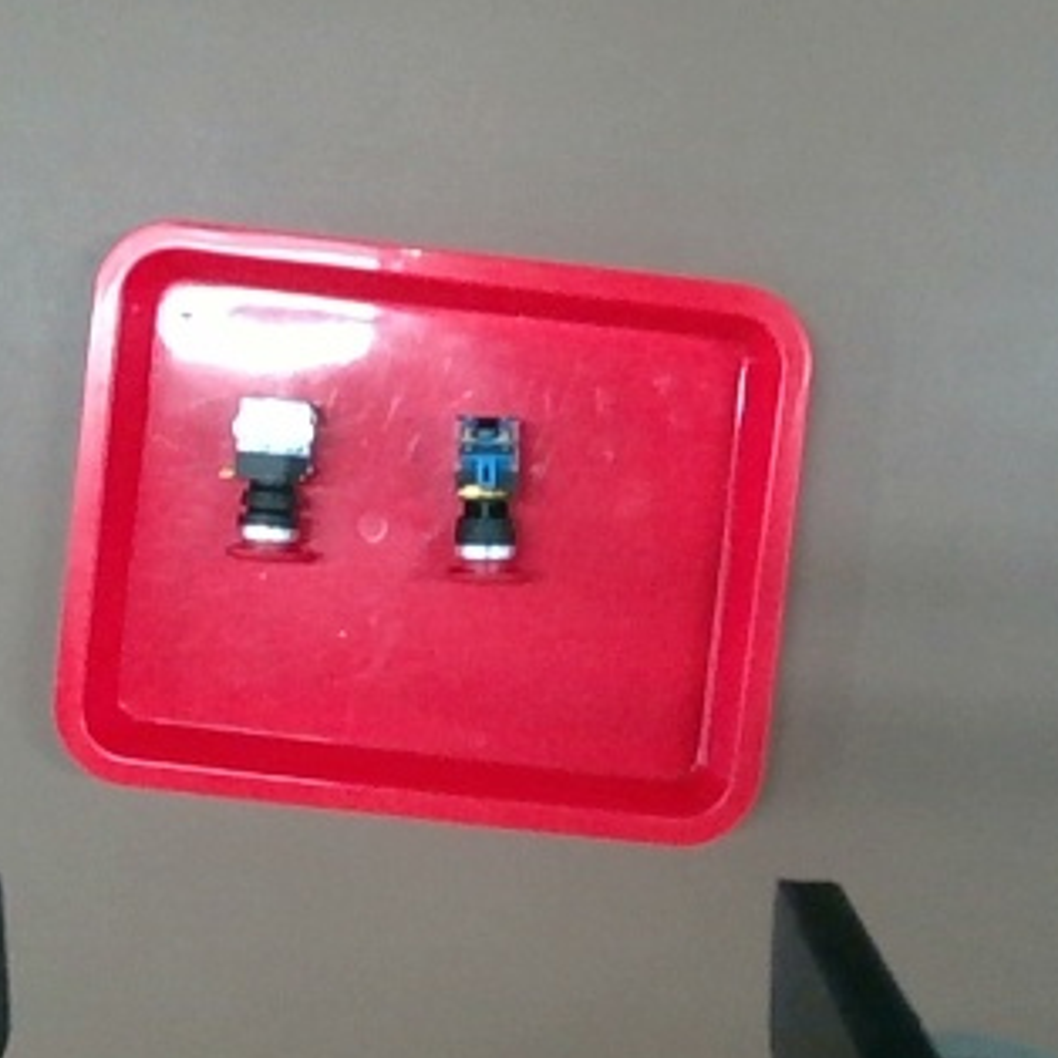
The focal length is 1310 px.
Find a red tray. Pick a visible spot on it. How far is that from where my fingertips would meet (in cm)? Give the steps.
Where the fingertips would meet: at (390, 959), depth ≈ 16.4 cm
Red tray: at (577, 689), depth ≈ 64.1 cm
Forward = object depth - fingertip depth = 64.1 - 16.4 = 47.7 cm
Right of the fingertips ≈ 6.2 cm
Down from the fingertips ≈ 4.7 cm
Straight-line distance = √(forward² + right² + down²) = √(47.7² + 6.2² + 4.7²) = 48.3 cm
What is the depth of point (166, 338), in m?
0.631
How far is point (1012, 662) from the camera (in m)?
0.645
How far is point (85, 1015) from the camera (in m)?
0.646
